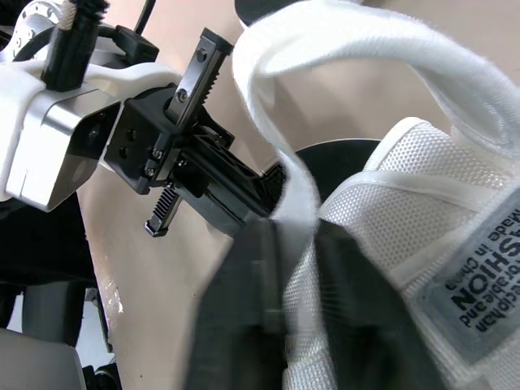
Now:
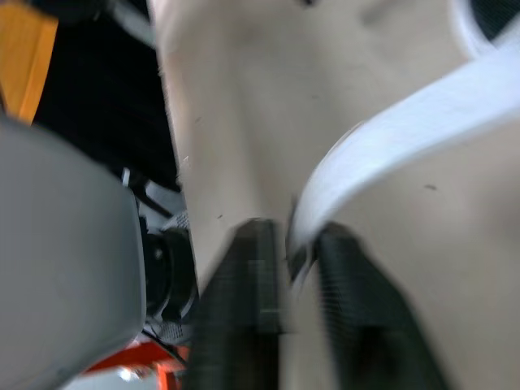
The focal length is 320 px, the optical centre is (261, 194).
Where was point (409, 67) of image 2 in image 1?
hidden
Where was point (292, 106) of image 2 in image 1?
[174, 283]
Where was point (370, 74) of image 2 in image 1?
[215, 264]
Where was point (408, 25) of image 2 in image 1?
hidden
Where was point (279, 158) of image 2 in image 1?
[172, 326]
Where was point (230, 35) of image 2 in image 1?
[129, 215]
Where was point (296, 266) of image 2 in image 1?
on the gripper
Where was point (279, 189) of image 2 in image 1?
[174, 353]
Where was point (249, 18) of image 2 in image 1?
[140, 203]
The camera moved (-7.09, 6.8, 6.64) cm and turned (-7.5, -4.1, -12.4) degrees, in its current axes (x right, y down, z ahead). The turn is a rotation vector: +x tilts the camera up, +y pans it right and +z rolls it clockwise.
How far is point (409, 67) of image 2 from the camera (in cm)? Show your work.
Same point in image 1: hidden, so can't triangulate
Estimated depth ≈ 13.6 cm
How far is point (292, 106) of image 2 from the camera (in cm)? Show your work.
Same point in image 1: (174, 283)
Lens distortion: small
Without the rotation = (174, 283) rotated by (7.5, 4.1, 12.4) degrees = (188, 221)
Parallax in y = 221 − 106 = 115 px
Pixels from centre = 221 − 194 = 27 px
Depth = (focal length × move down − pixels from centre × move ahead) / parallax = (320 × 6.8 − 27 × 6.64) / 115 = (2176 − 179.28) / 115 = 1996.72 / 115 = 17.4 cm
